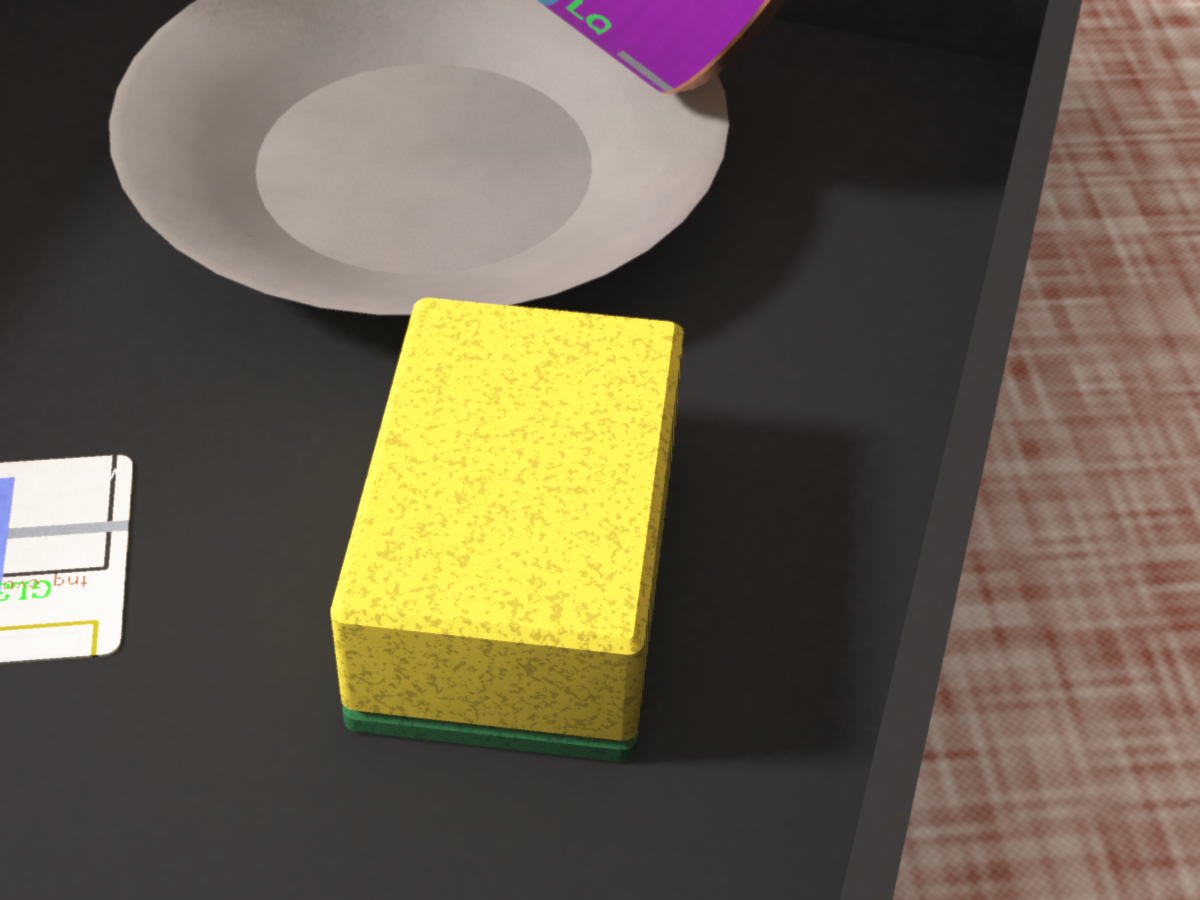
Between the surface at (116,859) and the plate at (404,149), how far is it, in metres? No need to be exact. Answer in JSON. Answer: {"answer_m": 0.21}
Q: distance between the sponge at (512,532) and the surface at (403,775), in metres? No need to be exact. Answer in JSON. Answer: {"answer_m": 0.05}
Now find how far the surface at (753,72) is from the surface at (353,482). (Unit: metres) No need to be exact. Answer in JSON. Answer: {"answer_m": 0.18}
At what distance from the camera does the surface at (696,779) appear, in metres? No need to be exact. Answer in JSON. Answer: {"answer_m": 0.36}
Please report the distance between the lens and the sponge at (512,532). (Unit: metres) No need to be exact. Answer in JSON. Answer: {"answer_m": 0.35}
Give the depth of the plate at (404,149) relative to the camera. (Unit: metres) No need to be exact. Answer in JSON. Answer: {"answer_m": 0.48}
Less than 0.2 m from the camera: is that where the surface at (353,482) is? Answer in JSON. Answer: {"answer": false}
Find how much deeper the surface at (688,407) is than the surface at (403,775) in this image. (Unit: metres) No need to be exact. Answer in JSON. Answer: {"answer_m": 0.07}
